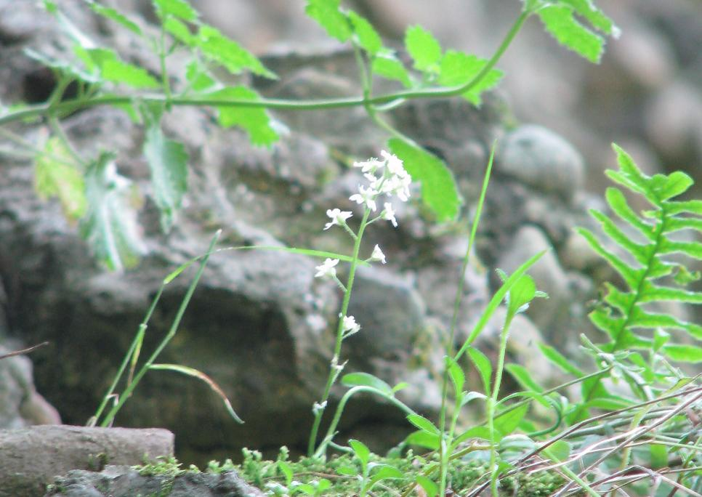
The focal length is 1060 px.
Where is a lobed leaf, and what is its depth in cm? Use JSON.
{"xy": [166, 173], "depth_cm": 61.2}
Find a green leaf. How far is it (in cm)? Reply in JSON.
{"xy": [111, 216], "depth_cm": 64.0}
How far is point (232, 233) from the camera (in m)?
0.75
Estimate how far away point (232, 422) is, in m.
0.70
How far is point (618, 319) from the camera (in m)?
0.57
